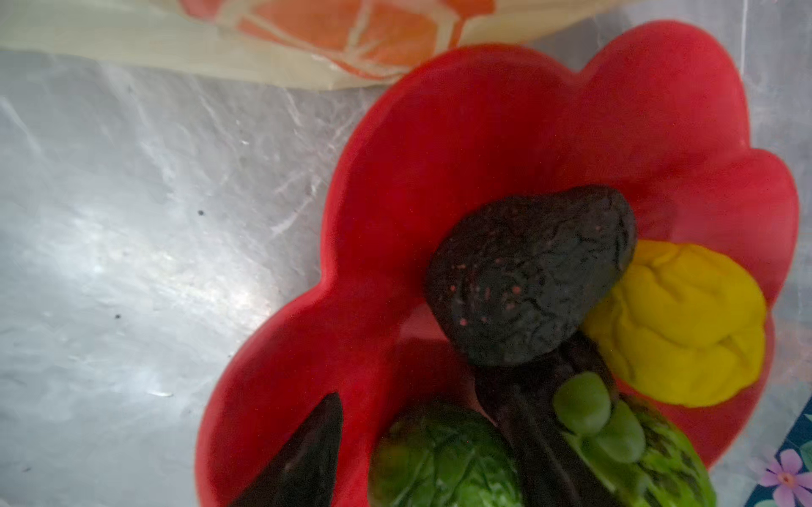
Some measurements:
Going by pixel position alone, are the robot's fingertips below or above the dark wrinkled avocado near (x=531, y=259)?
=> below
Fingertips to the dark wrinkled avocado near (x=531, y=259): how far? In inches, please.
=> about 2.3 in
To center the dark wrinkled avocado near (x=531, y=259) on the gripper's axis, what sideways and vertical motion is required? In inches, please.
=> right by 1.4 in and up by 1.7 in
